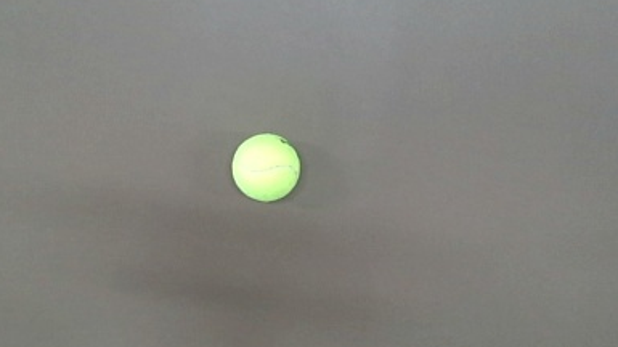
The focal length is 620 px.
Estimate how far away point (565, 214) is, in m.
0.630
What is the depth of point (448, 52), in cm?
61.3
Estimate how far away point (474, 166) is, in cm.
62.9
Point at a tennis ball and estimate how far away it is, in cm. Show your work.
Position in the image: (265, 164)
Endpoints: (231, 167), (299, 167)
Apparent span = 299 - 231 = 68 px
Physical span ≈ 6.5 cm
Depth = focal length × physical span / apparent span = 620 × 6.5 / 68 = 59.3 cm
